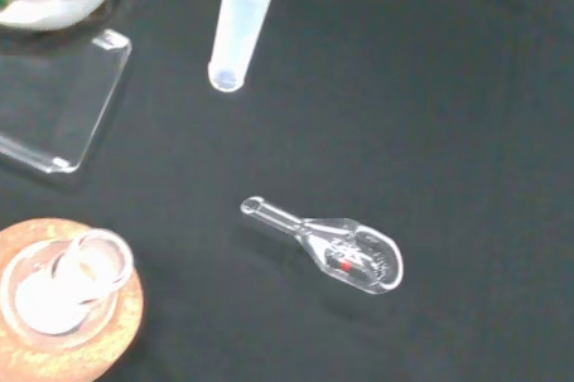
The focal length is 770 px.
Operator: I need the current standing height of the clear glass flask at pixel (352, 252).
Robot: approximately 1.9 centimeters
